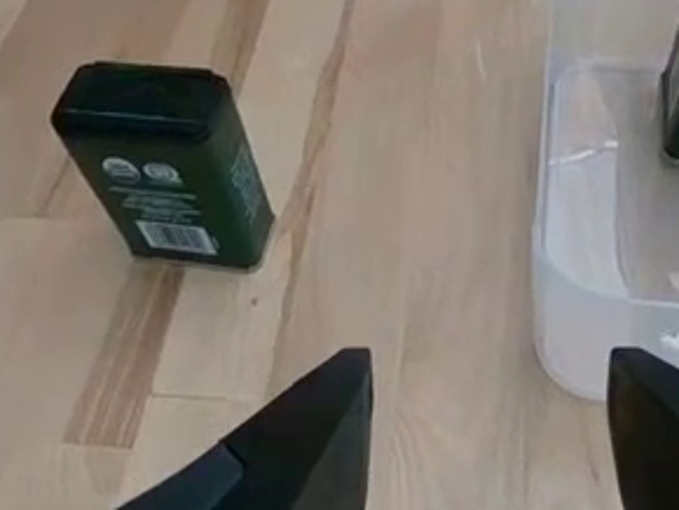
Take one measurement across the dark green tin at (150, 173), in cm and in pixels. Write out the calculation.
Actual size ≈ 5.9 cm
Edge pixels: (97, 191), (246, 141)
Size in the image = √((246 - 97)² + (191 - 141)²) = 157 px
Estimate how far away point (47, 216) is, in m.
0.332
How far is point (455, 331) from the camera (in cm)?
29.1
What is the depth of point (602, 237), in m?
0.312
